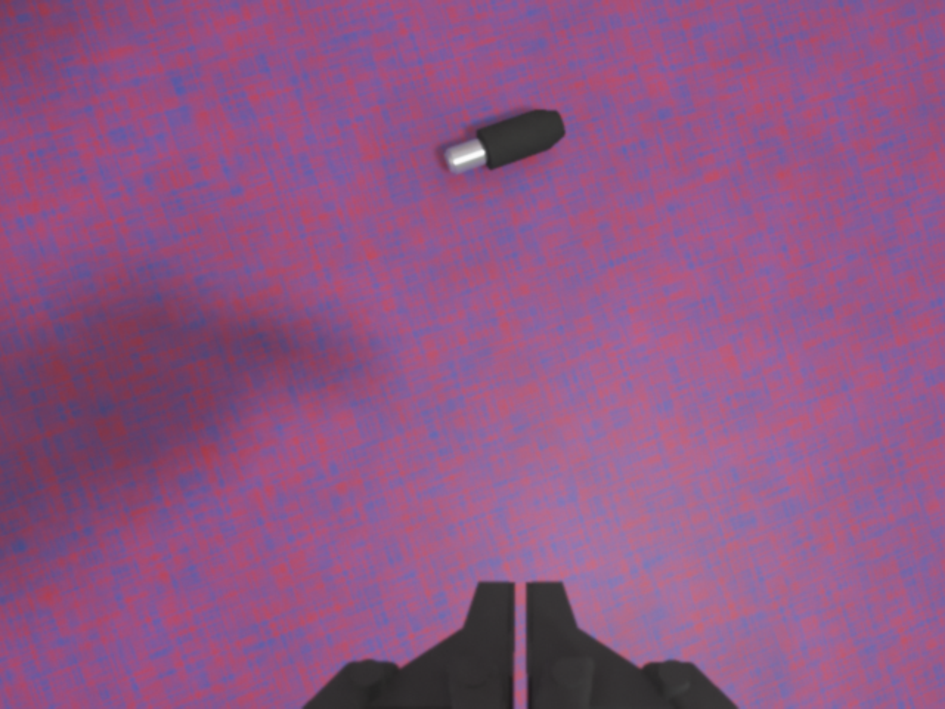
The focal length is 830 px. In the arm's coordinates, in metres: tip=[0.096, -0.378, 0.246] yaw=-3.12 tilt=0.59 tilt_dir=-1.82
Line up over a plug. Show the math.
Plug: pixel (508, 141)
Spot straight below the gripper: (438, 469)
Gap right in the image ≈ 0.023 m
Gap up in the image ≈ 0.119 m
Image right, in the arm's axes = (cos(yaw), sin(yaw)) = (cos(-3.12), sin(-3.12)) = (-1.000, -0.022)
Image up, in the arm's axes = (-sin(yaw), cos(yaw)) = (0.022, -1.000)
Move = gap right * image right + gap up * image up = 0.023 * (-1.000, -0.022) + 0.119 * (0.022, -1.000) = (-0.020, -0.120) m
Goal = tip + move = (0.096, -0.378) + (-0.020, -0.120) = (0.076, -0.498) m
Distance to move = sqrt((-0.020)^2 + (-0.120)^2) = 0.122 m
Lined up already (within 0.02 m)? 0.122 >= 0.02, so no
